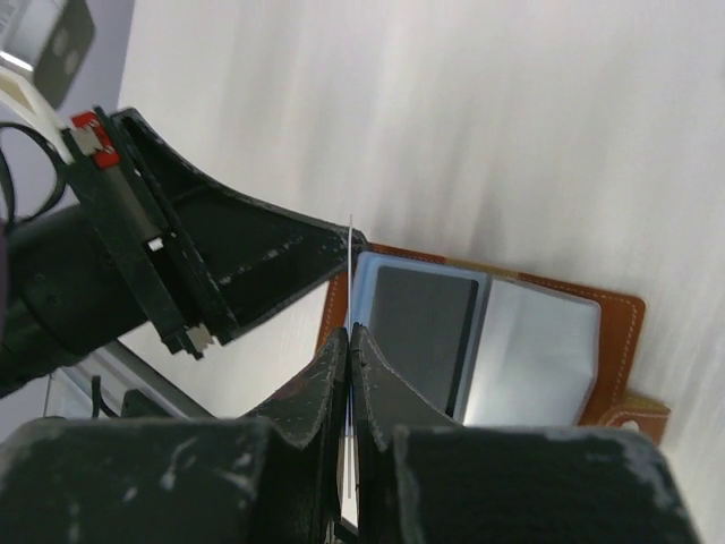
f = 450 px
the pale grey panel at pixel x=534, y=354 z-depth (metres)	0.221
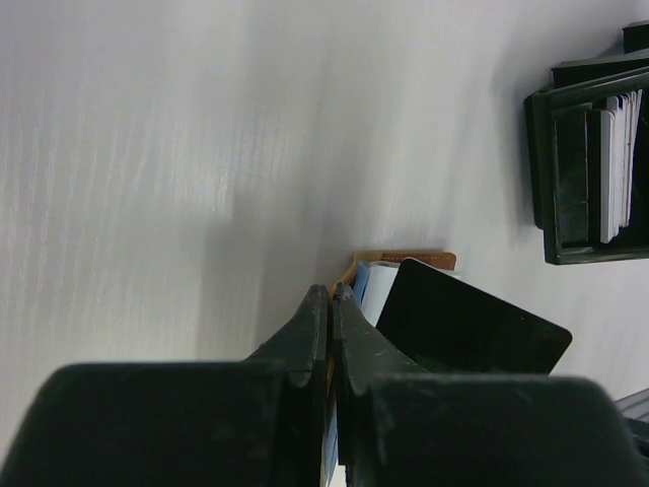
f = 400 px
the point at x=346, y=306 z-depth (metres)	0.117
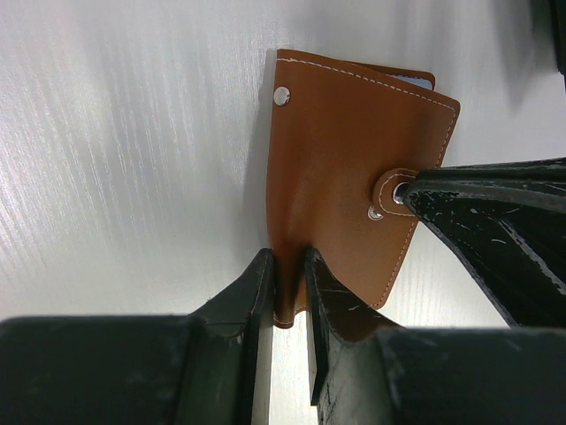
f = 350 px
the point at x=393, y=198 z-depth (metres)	0.146
